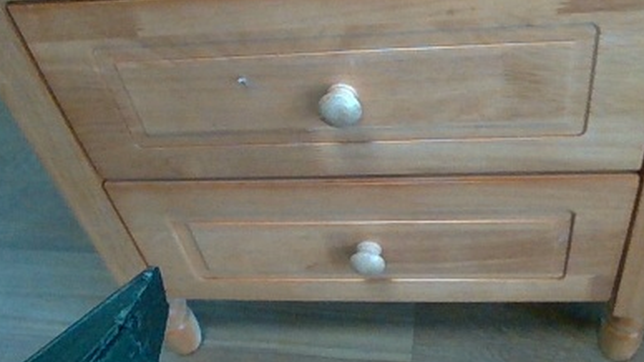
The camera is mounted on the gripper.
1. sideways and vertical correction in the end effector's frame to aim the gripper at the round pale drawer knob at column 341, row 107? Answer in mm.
left by 27 millimetres; down by 105 millimetres
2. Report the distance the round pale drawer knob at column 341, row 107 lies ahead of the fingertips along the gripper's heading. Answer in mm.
about 260 millimetres
